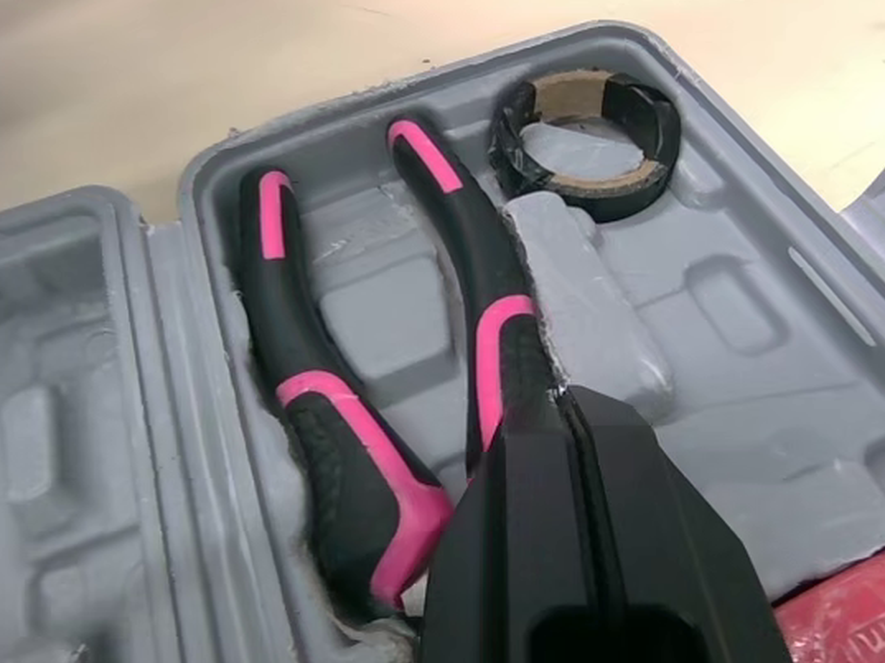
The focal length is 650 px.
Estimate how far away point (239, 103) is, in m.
0.19
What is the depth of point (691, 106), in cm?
15.0
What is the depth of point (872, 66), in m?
0.18
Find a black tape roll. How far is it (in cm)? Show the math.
Pixel: (636, 108)
Opposite edges: (495, 112), (673, 166)
Size in pixels = sqrt((673 - 495)^2 + (166 - 112)^2) = 186 px
Actual size: about 4.4 cm
Distance from the camera = focal length * actual size / size in pixels = 650 * 4.4 / 186 = 15.4 cm
